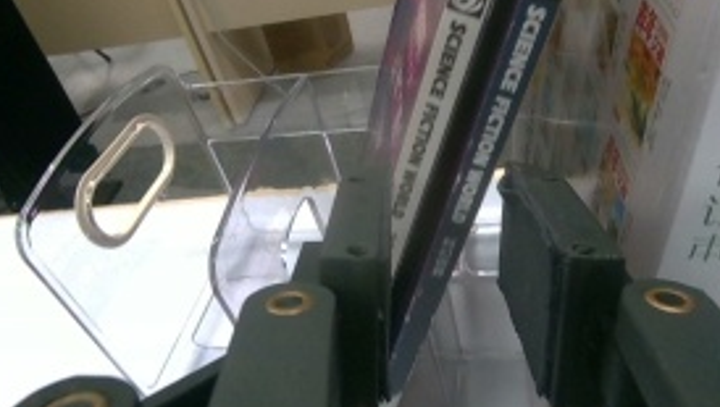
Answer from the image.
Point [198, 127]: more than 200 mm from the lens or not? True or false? true
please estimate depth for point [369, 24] approx. 2125 mm
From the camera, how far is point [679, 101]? approx. 100 mm
